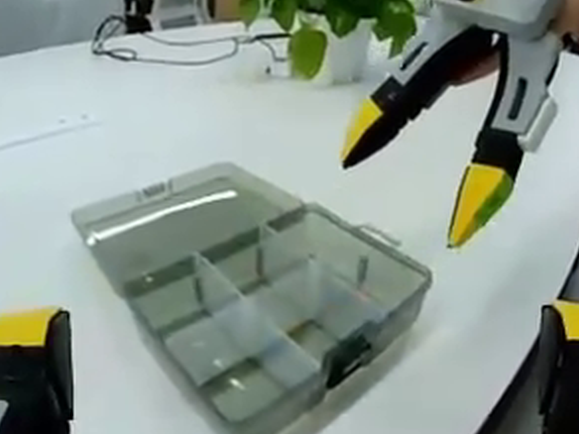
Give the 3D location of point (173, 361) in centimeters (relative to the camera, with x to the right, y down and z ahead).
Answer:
(-5.9, 7.7, 20.3)

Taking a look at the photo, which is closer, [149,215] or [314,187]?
[149,215]

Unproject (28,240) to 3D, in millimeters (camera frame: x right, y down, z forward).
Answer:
(-230, 32, 321)

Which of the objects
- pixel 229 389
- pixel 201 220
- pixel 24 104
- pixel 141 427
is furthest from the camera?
pixel 24 104

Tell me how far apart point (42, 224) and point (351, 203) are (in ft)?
0.986

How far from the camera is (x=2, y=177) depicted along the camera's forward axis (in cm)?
39.7

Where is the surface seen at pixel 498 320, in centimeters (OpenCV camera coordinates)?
(15.4, 8.4, 28.2)

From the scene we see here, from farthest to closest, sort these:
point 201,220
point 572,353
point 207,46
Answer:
point 207,46 > point 201,220 > point 572,353

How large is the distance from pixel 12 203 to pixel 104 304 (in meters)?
0.184

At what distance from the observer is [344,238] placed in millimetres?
305

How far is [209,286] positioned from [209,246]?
0.045m

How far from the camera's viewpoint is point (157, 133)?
0.520 meters

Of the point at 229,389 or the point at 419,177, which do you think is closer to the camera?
the point at 229,389

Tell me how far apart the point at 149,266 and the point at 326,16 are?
547 mm

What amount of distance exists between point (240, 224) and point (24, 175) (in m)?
0.278

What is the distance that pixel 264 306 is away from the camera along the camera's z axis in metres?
0.293

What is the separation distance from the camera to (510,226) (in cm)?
38.0

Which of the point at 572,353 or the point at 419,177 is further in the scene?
the point at 419,177

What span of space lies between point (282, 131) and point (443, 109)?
30.0 centimetres

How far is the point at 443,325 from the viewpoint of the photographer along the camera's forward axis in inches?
11.04

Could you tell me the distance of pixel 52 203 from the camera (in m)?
0.371

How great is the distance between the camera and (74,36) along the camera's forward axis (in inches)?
39.30

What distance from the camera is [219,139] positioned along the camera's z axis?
1.696 ft
